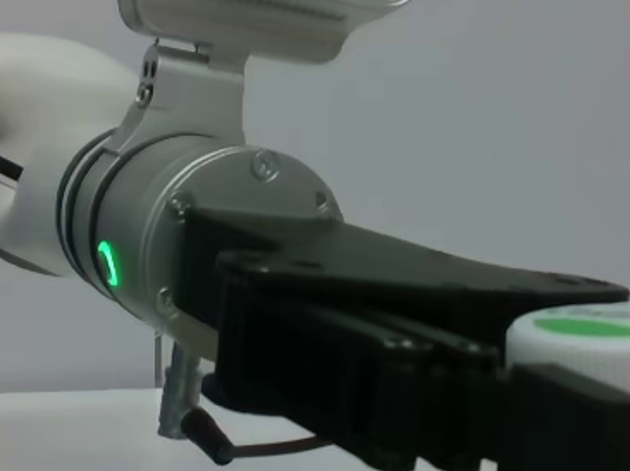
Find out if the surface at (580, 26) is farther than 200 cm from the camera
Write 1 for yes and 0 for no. 0
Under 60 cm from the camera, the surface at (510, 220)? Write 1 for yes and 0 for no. 0
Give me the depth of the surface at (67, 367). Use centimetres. 75.4
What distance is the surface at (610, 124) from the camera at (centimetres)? 76.1
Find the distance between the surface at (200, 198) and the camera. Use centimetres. 25.6
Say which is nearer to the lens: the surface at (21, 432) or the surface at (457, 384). surface at (457, 384)
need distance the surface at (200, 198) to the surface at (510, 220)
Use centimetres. 54.4
